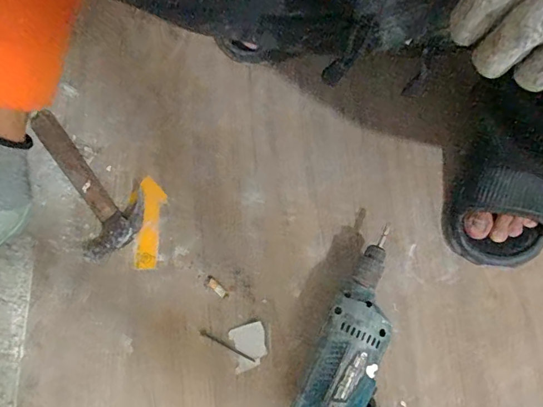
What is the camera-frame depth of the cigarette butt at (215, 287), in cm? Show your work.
Edges: (206, 278), (228, 296)
Actual size across the view ≈ 3.5 cm
Apparent size = √((228 − 206)² + (296 − 278)²) = 28 px
Focal length ≈ 440 px
Distance from the camera = focal length × actual size / apparent size = 440 × 3.5 / 28 = 55.0 cm
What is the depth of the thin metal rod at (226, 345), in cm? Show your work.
Edges: (199, 331), (255, 360)
Actual size across the view ≈ 7.6 cm
Apparent size = √((255 − 199)² + (360 − 331)²) = 63 px
Distance from the camera = focal length × actual size / apparent size = 440 × 7.6 / 63 = 53.1 cm
